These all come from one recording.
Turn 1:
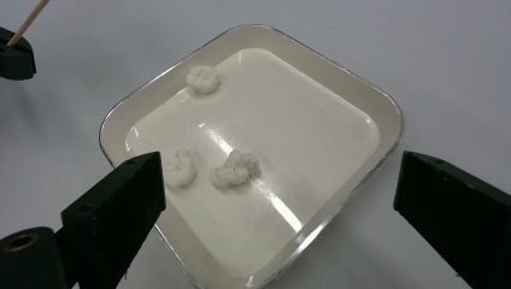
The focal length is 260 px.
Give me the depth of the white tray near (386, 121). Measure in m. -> 0.16 m
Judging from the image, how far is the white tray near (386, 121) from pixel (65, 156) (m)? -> 0.22 m
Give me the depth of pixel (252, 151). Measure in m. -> 0.17 m
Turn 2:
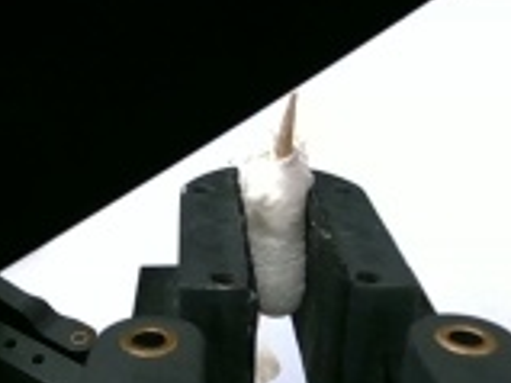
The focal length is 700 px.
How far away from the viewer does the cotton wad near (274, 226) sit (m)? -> 0.10 m
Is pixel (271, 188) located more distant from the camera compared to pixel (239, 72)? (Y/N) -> N
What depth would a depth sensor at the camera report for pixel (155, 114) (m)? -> 1.19 m
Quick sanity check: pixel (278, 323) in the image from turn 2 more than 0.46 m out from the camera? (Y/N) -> N
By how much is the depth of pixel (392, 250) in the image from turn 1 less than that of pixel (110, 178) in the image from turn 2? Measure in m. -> 1.06 m
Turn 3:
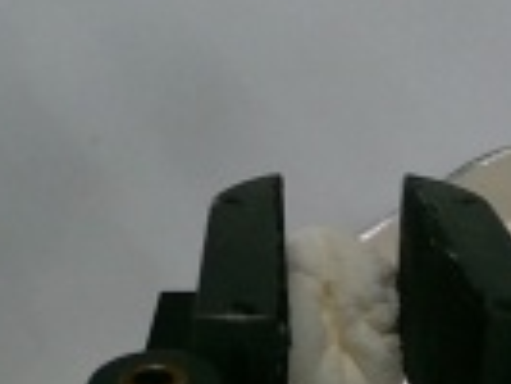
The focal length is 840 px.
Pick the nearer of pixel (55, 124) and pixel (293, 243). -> pixel (293, 243)
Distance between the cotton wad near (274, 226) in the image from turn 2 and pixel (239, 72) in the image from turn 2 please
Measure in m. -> 1.14 m
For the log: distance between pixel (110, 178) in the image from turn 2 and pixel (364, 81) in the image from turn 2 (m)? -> 0.79 m
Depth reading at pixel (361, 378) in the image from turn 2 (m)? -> 0.08 m
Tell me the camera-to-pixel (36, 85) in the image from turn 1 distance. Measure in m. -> 0.23 m
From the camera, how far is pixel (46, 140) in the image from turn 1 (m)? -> 0.19 m
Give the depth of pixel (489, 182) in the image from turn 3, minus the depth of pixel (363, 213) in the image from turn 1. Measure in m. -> 0.04 m
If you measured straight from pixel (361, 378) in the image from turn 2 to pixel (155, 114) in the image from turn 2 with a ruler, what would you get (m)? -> 1.13 m
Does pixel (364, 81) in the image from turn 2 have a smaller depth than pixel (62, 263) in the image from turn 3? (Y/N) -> N
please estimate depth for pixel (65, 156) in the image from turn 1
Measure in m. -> 0.18 m
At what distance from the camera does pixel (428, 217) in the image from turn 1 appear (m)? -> 0.08 m
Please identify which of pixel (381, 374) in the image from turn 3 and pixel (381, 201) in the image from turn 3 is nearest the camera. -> pixel (381, 374) in the image from turn 3
